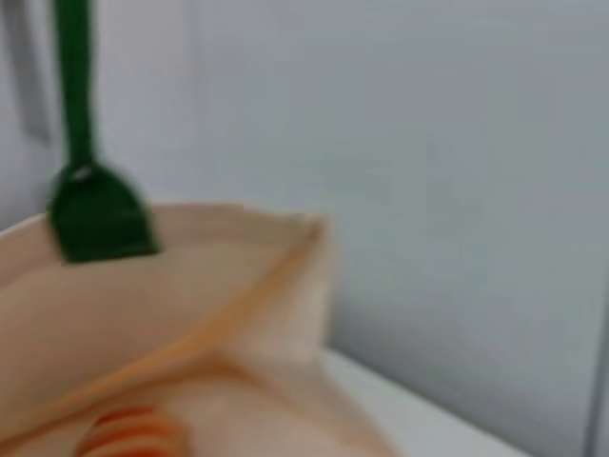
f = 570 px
The spot at (351, 441) lies at roughly 37.0 cm from the camera.
The spot at (172, 32) sits 54.5 cm from the camera.
Comparing how far the spot at (504, 124) and the spot at (269, 76) are from the camera, the nearer is the spot at (504, 124).
The camera is separated from the spot at (402, 415) by 38.7 cm.
Looking through the camera, the spot at (469, 159) is about 34.7 cm away.
distance from the spot at (269, 76) to the spot at (462, 411) is roughly 28.8 cm
The camera's distance to the spot at (462, 411) comes out to 41.3 cm.
